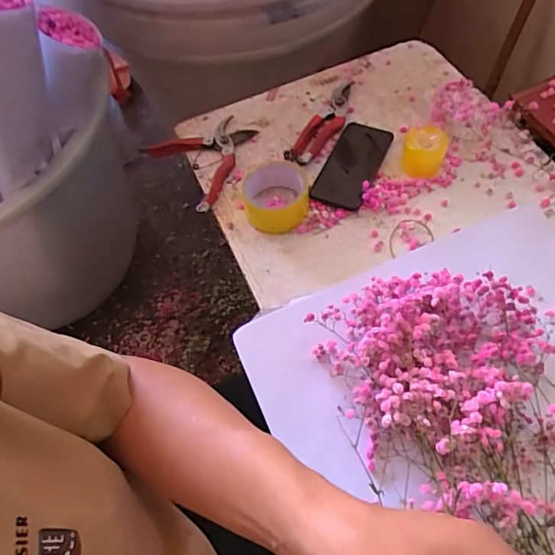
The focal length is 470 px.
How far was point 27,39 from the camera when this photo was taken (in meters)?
0.64

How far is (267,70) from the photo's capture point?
3.177 feet

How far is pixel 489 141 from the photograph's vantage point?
69.0 cm

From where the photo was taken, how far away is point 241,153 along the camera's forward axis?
2.436 feet

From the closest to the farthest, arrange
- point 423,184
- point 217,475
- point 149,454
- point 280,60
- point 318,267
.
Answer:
point 217,475 < point 149,454 < point 318,267 < point 423,184 < point 280,60

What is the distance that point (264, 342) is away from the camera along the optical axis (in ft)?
1.85

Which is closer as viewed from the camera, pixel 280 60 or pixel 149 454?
pixel 149 454

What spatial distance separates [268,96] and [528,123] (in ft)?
1.38

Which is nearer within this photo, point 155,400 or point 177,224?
point 155,400

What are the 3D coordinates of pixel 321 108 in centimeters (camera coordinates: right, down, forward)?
(7.3, -28.0, 77.2)

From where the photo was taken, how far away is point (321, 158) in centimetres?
71.0

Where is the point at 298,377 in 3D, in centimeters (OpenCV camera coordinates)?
(2.5, 11.8, 55.3)

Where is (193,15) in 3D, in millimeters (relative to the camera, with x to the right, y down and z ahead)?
(-162, -501, 894)

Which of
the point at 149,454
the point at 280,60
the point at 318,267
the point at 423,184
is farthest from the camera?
the point at 280,60

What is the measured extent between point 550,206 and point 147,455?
59.9 cm

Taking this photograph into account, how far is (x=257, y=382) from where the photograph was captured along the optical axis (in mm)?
566

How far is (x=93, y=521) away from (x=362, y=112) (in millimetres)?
656

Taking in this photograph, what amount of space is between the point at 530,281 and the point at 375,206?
0.712ft

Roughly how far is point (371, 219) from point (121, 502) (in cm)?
47.0

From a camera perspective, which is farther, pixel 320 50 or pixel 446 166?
pixel 320 50

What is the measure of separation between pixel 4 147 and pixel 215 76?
0.45m

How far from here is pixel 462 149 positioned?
0.71m

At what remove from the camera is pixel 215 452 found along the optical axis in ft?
1.02
